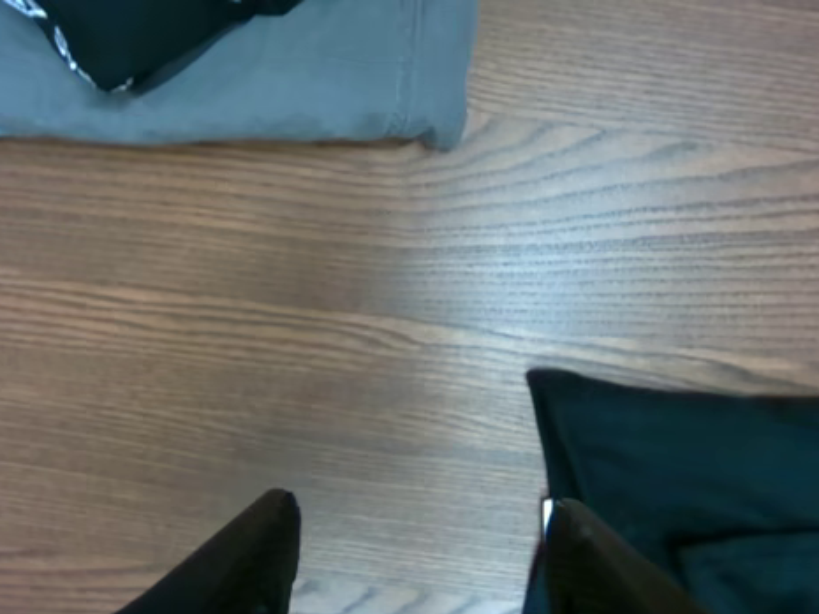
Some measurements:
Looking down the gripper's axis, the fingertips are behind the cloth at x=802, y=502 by 17.8 centimetres.
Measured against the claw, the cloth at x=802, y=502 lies right.
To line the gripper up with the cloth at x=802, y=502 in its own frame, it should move 21.8 centimetres to the right and 16.9 centimetres down.
